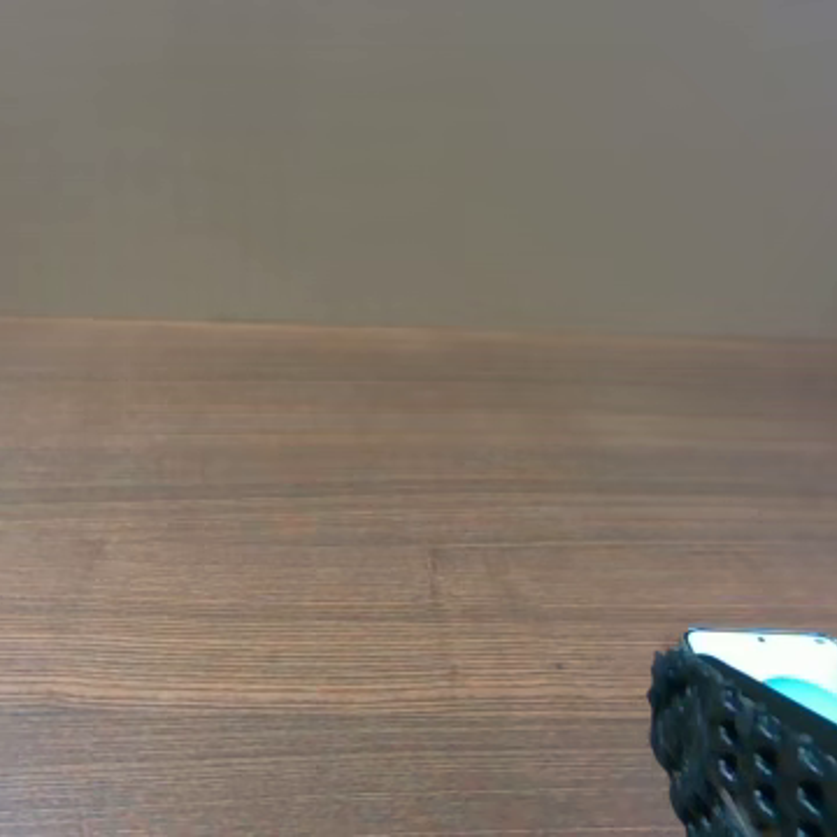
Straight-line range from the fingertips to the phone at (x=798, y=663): 31.4 centimeters.
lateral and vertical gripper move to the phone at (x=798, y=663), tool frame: Right: 20.7 centimeters, down: 16.3 centimeters.
